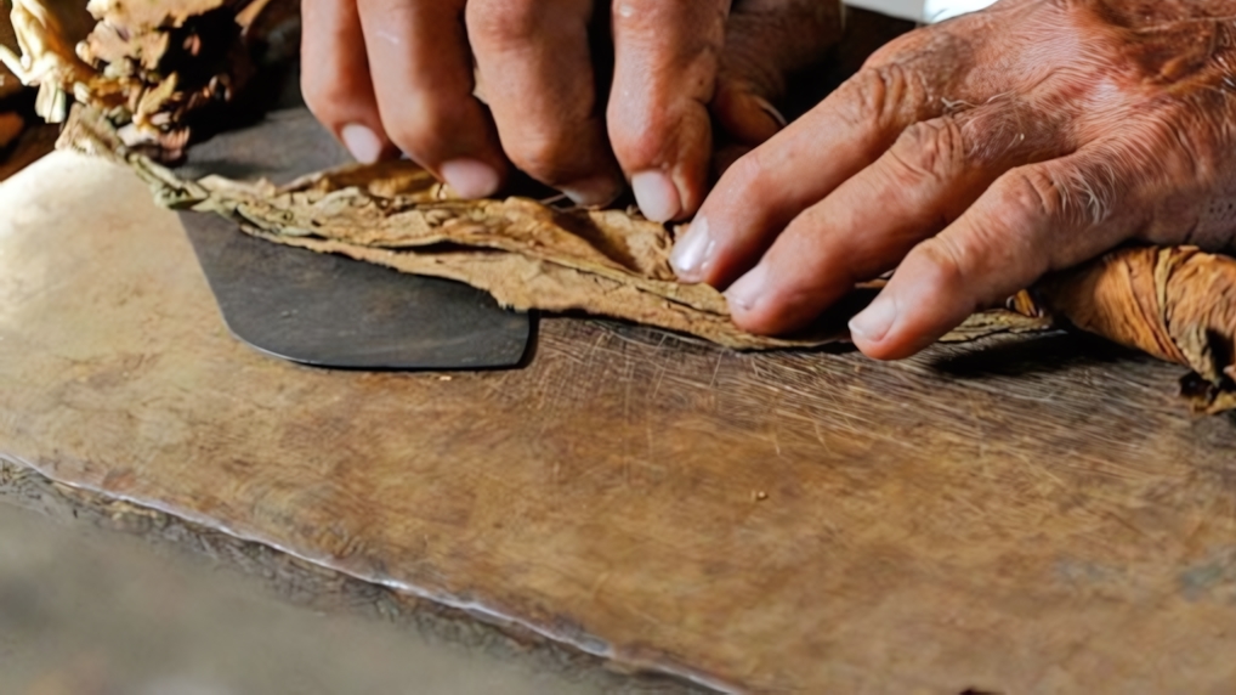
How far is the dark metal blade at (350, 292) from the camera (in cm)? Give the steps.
Edge pixels: (265, 99), (520, 363)
Physical size ≈ 7.3 cm
Size in the image = √((520 − 265)² + (363 − 99)²) = 367 px
Focal length ≈ 4920 px
Depth = focal length × physical size / size in the image = 4920 × 7.3 / 367 = 97.9 cm
